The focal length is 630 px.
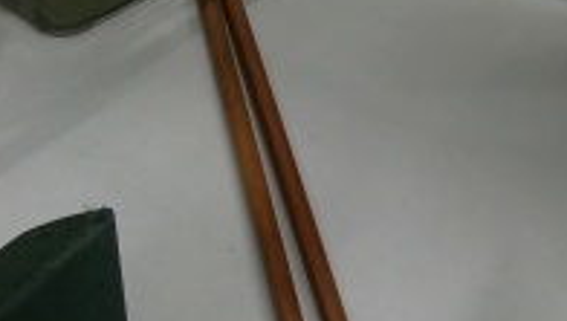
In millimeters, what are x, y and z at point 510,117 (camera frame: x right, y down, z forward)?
(84, -16, 223)

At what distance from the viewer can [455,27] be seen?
10.23 inches

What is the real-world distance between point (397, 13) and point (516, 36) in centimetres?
5.2

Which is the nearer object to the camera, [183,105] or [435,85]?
[183,105]

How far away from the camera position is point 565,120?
225 mm

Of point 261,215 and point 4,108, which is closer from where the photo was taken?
point 261,215

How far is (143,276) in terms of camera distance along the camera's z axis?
0.167 m

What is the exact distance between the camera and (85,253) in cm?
7.7

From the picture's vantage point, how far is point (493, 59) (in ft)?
0.810

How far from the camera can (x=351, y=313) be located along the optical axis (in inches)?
6.41

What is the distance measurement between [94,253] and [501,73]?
0.659 feet

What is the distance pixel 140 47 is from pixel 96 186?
2.54 inches

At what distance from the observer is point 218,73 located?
0.220 m

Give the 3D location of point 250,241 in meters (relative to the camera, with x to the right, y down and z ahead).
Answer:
(-0.009, 0.023, 0.177)

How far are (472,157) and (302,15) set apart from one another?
9.2cm

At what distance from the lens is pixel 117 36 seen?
0.765ft

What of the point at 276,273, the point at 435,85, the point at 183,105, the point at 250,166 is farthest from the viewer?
the point at 435,85

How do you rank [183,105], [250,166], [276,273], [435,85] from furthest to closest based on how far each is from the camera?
1. [435,85]
2. [183,105]
3. [250,166]
4. [276,273]

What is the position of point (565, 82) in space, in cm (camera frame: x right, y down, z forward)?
(11.4, -3.2, 24.2)

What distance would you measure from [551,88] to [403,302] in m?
0.122

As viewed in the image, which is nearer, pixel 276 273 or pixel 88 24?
pixel 276 273

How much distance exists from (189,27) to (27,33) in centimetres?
5.4

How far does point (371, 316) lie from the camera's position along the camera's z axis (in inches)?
6.39
